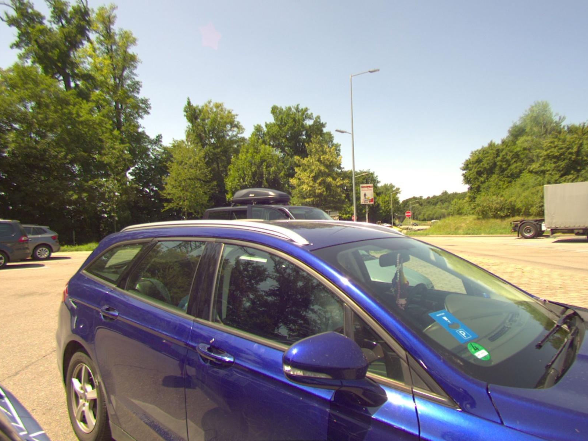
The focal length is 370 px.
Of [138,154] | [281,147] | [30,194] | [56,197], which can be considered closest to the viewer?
[30,194]

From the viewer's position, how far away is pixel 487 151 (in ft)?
154

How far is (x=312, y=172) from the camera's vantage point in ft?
79.9

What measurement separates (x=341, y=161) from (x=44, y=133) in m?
22.7

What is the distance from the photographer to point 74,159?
25.5 meters

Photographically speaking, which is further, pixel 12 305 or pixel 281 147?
pixel 281 147

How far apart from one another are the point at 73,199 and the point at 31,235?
840 centimetres

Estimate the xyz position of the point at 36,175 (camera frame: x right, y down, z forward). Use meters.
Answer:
(-17.76, -3.03, 25.52)

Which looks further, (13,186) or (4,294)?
(13,186)

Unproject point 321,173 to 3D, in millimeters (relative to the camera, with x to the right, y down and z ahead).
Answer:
(1830, -3008, 24102)

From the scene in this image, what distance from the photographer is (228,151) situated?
166 feet

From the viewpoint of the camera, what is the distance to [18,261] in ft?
44.0

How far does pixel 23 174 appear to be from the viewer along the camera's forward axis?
25565 mm

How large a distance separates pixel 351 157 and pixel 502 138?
3309cm

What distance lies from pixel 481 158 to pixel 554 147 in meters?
9.91

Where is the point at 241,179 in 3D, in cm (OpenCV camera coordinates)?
(-490, -380, 3473)

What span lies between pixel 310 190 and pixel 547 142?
2754 centimetres

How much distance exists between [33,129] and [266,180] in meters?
18.1

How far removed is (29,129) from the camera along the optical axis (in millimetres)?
25747

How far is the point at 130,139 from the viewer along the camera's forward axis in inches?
1412

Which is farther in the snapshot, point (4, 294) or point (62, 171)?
point (62, 171)

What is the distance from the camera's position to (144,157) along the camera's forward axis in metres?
40.6

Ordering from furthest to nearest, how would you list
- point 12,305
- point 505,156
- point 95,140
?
point 505,156, point 95,140, point 12,305
